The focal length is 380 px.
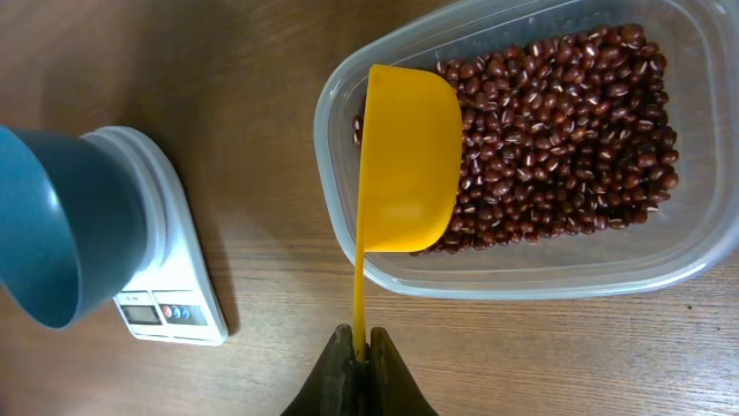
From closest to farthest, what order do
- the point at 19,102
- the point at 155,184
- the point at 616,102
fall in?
the point at 616,102
the point at 155,184
the point at 19,102

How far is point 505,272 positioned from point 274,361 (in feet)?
0.857

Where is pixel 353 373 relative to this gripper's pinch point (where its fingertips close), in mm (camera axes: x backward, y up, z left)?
(19, 1, 2)

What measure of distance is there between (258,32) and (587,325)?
29.2 cm

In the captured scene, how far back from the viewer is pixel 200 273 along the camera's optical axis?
34.1 centimetres

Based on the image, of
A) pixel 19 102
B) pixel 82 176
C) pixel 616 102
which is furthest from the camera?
pixel 19 102

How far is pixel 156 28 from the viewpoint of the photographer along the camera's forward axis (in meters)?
0.322

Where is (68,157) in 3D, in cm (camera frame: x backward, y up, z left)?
(-27.5, 3.7, 22.1)

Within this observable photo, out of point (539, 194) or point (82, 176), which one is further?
point (82, 176)

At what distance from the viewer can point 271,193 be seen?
0.991 feet

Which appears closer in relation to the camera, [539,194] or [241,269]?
[539,194]

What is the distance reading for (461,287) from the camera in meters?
0.163

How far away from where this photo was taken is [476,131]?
17.7 cm

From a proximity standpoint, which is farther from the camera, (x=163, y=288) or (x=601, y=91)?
(x=163, y=288)

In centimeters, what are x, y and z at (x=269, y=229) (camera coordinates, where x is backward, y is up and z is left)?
(-31.2, -1.8, 8.0)

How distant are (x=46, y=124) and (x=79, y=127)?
0.226 feet

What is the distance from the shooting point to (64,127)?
42.4 cm

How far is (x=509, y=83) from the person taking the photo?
0.170 m

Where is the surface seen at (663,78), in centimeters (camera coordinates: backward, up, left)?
(-15.2, 5.3, -12.2)

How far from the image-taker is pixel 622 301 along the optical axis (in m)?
0.203

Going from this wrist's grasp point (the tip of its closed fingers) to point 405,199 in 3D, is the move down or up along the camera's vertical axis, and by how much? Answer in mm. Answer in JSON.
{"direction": "up", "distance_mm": 37}

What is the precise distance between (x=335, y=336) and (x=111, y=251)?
10.83 inches

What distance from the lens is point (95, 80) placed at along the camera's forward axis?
37.9 centimetres

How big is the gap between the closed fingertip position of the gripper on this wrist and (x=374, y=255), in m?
0.099

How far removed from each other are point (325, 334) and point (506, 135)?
0.712 ft

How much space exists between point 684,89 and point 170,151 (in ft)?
1.204

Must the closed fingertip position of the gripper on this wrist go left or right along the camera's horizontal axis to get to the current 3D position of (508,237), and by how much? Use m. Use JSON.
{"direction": "right", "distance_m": 0.071}
